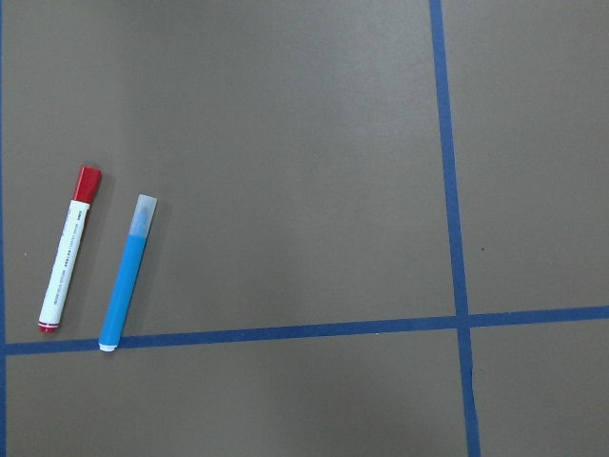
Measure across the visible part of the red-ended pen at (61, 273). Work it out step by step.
Physical size ≈ 14.4 cm
Opposite edges: (44, 333), (92, 168)
Size in the image = √((92 − 44)² + (333 − 168)²) = 172 px
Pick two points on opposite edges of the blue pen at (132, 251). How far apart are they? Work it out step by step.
Physical size ≈ 13.2 cm
Opposite edges: (106, 350), (148, 196)
Size in the image = √((148 − 106)² + (350 − 196)²) = 160 px
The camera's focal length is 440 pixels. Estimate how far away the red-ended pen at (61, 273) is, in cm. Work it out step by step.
Depth = focal length × physical size ÷ size in the image = 440 × 14.4 ÷ 172 = 36.8 cm
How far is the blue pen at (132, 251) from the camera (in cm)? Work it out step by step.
Depth = focal length × physical size ÷ size in the image = 440 × 13.2 ÷ 160 = 36.3 cm
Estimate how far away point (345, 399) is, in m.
0.357
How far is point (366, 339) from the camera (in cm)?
36.0
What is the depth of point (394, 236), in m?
0.365
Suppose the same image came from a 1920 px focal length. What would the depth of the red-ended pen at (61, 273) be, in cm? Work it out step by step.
Depth = focal length × physical size ÷ size in the image = 1920 × 14.4 ÷ 172 = 160.7 cm
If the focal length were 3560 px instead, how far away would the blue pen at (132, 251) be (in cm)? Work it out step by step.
Depth = focal length × physical size ÷ size in the image = 3560 × 13.2 ÷ 160 = 293.7 cm
